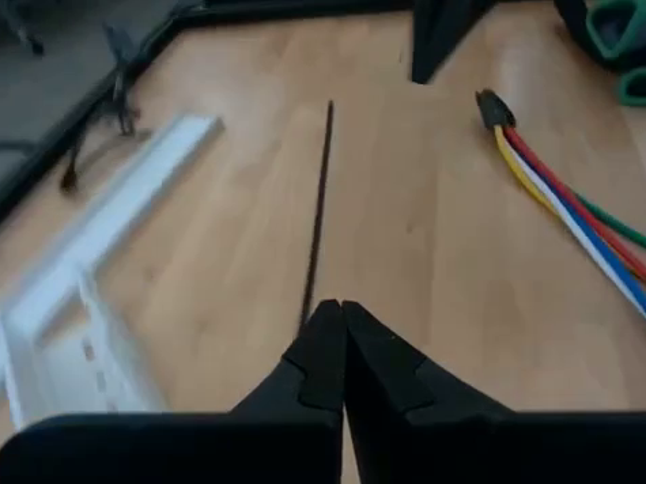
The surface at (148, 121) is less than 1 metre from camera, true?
Yes
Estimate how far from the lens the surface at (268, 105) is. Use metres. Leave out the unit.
0.416
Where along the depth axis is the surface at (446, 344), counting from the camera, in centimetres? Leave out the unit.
22.8
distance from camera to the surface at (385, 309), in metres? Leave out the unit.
0.247
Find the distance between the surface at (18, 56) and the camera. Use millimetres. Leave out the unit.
2711
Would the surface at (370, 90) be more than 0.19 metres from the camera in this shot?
Yes
